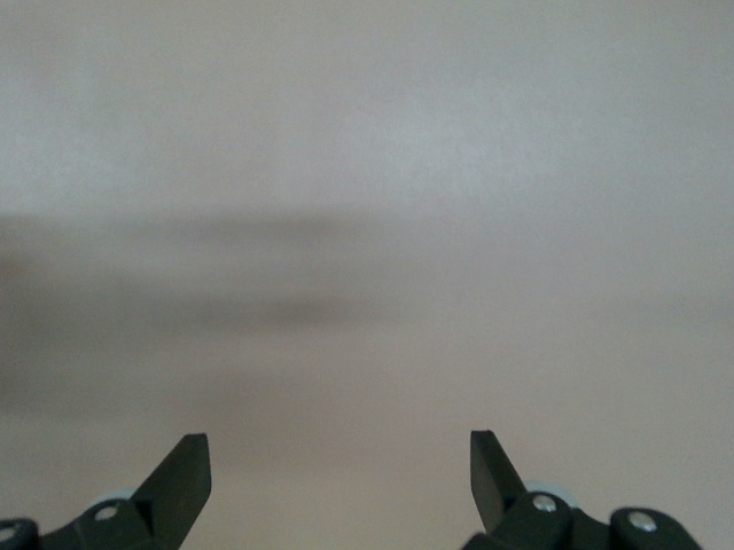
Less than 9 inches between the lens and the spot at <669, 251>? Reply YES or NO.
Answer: NO
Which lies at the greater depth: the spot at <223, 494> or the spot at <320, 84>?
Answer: the spot at <223, 494>
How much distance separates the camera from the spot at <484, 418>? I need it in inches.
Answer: 21.2 inches
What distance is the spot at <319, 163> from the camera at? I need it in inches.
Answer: 19.2 inches
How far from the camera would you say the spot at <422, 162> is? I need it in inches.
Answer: 19.1 inches
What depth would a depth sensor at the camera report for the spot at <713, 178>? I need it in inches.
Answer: 18.8 inches
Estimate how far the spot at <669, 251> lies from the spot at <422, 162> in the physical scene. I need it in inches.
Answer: 11.6 inches
